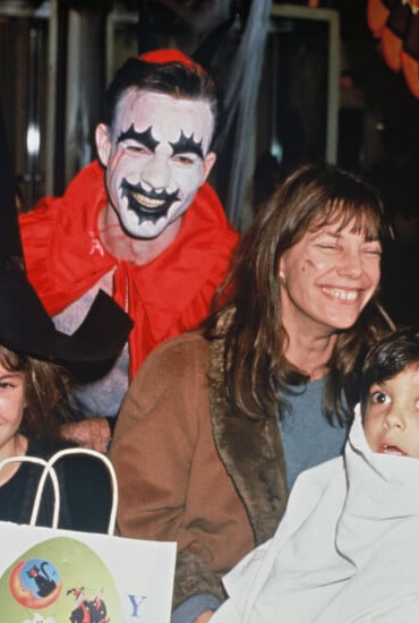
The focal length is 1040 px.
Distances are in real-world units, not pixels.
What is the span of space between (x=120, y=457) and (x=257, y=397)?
253 mm

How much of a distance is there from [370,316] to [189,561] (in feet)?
1.64

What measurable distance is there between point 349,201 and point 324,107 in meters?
0.22

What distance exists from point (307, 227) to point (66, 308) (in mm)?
443

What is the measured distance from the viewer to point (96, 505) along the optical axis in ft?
5.76

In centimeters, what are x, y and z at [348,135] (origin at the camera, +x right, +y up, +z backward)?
(24, 30, -179)

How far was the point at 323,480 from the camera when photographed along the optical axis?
64.4 inches

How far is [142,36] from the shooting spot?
6.05 ft

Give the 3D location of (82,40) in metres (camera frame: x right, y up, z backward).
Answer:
(-0.23, 0.49, -1.89)

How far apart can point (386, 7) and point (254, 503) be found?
862mm

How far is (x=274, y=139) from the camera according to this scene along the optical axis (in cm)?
183

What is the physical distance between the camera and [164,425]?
1735 mm

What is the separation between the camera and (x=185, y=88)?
182 centimetres

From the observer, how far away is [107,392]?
5.97ft

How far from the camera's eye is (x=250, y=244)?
69.4 inches

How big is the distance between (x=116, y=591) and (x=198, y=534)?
251 mm

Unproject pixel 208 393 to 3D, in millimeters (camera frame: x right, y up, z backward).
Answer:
(-1, -137, -1730)

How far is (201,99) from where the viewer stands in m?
1.82
